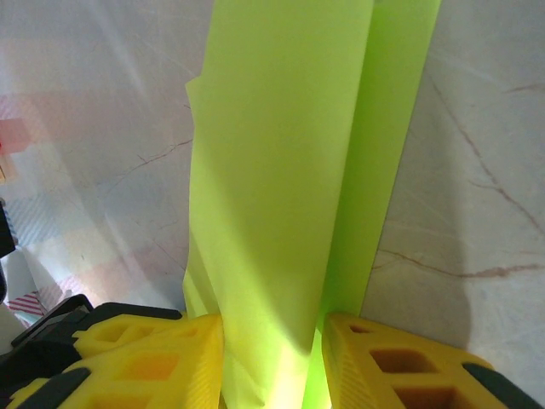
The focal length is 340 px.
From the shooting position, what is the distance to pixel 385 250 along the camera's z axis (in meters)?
0.073

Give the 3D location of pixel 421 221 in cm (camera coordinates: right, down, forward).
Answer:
(3.0, 0.3, 6.6)

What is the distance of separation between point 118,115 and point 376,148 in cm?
12.0

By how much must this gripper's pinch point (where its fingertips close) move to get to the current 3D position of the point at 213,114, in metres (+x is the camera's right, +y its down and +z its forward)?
(-0.017, -0.060, 0.000)

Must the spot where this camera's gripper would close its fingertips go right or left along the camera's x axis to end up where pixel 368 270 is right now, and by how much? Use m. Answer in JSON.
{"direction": "right", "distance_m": 0.022}

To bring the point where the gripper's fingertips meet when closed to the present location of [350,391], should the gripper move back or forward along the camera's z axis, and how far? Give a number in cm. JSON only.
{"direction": "back", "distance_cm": 2.6}

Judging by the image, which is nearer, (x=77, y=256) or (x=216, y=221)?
(x=216, y=221)

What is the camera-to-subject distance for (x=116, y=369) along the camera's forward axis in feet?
0.211

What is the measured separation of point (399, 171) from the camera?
6.6 cm

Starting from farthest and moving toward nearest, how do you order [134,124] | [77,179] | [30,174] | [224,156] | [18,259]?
[18,259], [30,174], [77,179], [134,124], [224,156]

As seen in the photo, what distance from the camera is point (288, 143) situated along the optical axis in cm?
7.7

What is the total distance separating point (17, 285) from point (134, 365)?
686 mm

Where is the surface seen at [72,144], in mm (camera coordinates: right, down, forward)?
(-118, -37, 200)

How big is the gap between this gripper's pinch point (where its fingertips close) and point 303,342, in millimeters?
9

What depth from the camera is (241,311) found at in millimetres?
98

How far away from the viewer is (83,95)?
0.166 meters

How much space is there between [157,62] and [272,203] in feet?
0.221

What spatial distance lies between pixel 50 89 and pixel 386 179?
0.695 feet

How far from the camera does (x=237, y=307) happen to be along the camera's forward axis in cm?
9.9

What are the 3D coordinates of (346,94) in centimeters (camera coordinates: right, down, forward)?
(1.5, -2.2, 6.5)

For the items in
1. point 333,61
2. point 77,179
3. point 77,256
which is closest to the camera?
point 333,61

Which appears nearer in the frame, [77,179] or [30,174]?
[77,179]

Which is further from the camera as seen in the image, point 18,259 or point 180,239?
point 18,259

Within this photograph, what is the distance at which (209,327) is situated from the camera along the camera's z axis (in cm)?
8.1

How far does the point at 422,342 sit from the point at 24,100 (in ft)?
0.984

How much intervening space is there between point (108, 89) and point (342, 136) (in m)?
0.120

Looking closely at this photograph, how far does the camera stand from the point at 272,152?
80 mm
